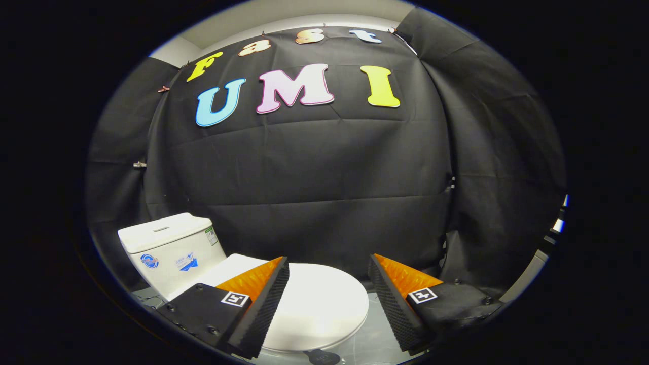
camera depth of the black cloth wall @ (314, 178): 67 centimeters.
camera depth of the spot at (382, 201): 68 centimeters.
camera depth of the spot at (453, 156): 65 centimeters.
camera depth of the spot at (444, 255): 74 centimeters.
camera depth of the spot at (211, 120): 62 centimeters.
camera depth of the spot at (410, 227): 70 centimeters.
